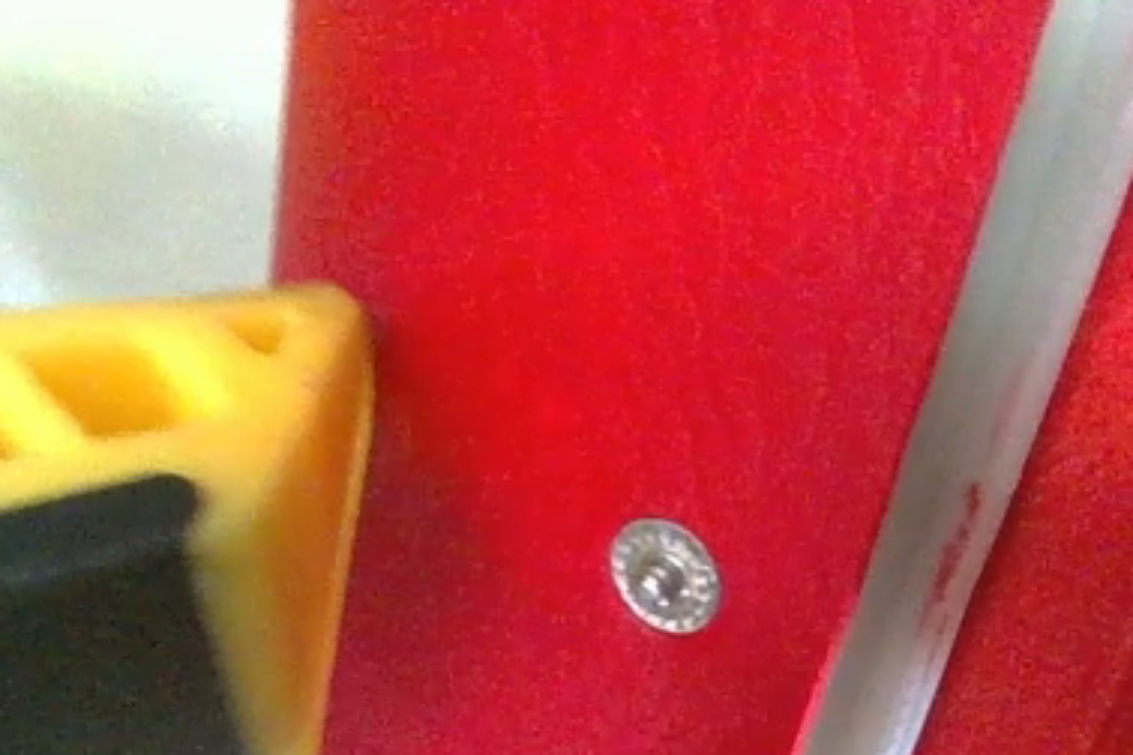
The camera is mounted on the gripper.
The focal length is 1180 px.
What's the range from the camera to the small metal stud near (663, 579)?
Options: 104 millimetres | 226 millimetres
104 millimetres

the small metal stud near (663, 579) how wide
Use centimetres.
1.1 centimetres

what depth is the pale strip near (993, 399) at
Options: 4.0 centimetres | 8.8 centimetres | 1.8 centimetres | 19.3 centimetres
8.8 centimetres

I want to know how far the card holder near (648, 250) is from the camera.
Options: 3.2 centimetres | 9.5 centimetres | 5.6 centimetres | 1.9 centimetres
9.5 centimetres

